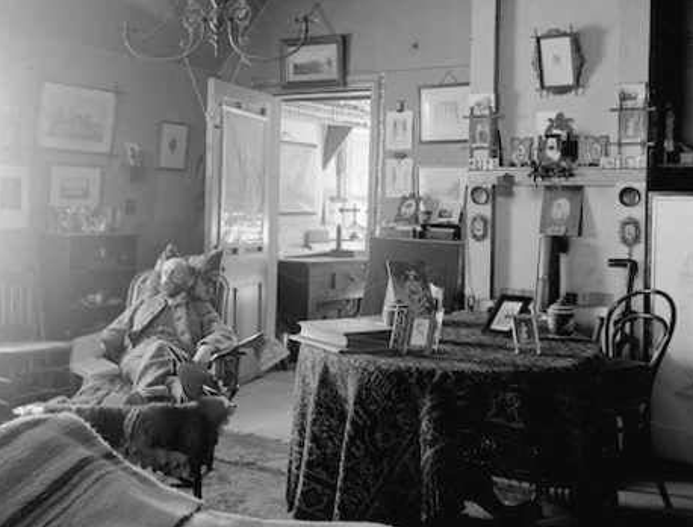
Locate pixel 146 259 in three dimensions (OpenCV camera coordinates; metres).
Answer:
(-1.64, -0.04, 6.47)

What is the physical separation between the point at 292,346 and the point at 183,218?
1681 millimetres

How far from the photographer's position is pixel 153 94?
6392 mm

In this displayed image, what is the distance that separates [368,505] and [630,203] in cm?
284

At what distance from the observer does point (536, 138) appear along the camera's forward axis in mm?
5226

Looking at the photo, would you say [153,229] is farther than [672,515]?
Yes

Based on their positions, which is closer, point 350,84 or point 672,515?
point 672,515

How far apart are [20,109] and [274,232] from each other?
8.23ft

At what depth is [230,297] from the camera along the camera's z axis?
6.43m

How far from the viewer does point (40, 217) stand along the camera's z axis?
560 cm

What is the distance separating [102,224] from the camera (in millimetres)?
5933

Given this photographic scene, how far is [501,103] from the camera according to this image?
5.37 metres

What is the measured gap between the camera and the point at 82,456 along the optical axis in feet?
4.74

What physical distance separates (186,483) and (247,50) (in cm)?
475

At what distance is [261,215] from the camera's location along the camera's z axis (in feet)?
23.0

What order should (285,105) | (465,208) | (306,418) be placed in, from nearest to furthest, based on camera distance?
(306,418), (465,208), (285,105)

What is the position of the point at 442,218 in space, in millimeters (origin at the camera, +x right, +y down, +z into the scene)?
(760, -355, 6090)

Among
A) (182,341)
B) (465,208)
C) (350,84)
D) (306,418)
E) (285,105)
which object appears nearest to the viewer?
(306,418)

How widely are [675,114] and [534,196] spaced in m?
1.10

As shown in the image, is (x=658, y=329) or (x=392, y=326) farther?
(x=658, y=329)

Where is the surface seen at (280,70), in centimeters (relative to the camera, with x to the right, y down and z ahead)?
(-60, -177, 703)

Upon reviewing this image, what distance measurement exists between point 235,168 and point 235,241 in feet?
2.03

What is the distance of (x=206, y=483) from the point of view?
414 cm
